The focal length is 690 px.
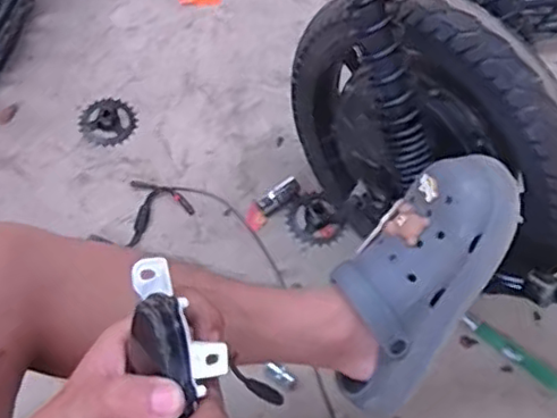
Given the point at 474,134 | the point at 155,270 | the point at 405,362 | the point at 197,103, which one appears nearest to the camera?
the point at 155,270

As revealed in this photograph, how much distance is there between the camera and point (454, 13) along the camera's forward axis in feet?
2.26

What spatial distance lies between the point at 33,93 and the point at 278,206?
1.411 feet

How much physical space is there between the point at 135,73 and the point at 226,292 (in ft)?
2.14

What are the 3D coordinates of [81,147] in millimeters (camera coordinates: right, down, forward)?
(-305, -95, 1046)

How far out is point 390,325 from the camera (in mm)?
638

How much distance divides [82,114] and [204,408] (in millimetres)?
848

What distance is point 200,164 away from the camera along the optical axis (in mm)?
1056

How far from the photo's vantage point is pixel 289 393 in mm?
890

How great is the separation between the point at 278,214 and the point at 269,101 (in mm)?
213

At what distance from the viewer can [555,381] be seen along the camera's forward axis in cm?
97.1

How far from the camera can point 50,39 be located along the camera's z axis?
1.13m

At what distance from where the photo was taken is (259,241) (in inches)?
39.71

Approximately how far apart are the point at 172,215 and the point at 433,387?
432 mm

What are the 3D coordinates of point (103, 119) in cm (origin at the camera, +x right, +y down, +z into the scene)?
(-27.5, -13.9, 106.7)

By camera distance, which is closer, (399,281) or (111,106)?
(399,281)

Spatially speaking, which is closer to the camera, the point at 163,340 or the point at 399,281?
the point at 163,340

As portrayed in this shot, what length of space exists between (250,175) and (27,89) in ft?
1.25

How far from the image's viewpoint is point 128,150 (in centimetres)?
105.3

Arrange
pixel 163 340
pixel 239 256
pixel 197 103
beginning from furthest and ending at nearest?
pixel 197 103, pixel 239 256, pixel 163 340

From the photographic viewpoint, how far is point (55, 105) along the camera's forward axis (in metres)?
1.07

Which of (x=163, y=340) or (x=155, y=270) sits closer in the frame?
(x=163, y=340)

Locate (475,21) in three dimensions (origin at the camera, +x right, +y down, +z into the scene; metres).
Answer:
(0.186, -0.178, 0.682)
